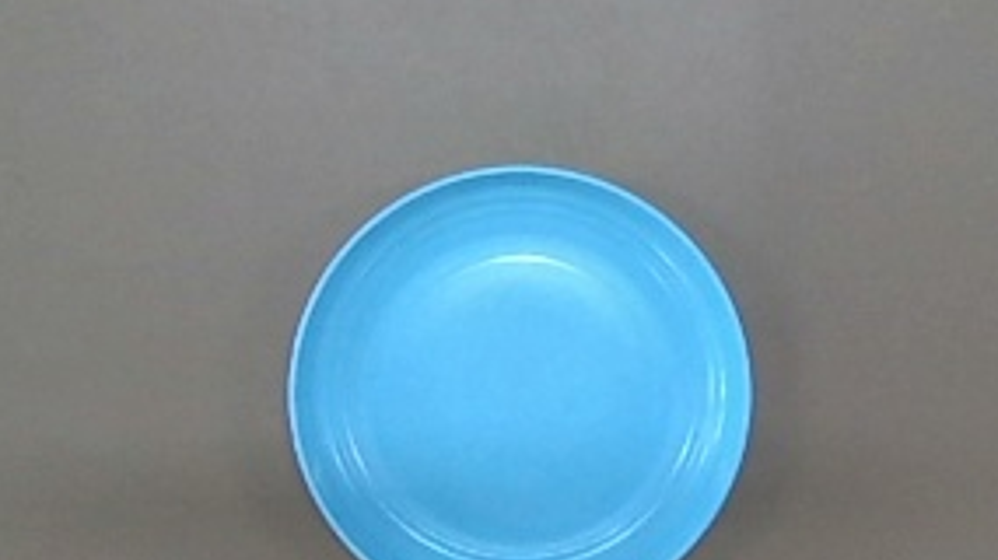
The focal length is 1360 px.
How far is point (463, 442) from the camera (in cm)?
59.8
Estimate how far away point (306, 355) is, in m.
0.575
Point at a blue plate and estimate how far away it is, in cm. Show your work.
Pixel: (523, 369)
Endpoints: (292, 395), (751, 395)
Span in pixels = 751 − 292 = 459 px
Real span ≈ 19.6 cm
Distance from the camera = focal length × real span / span in pixels = 1360 × 19.6 / 459 = 58.1 cm
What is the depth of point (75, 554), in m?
0.605
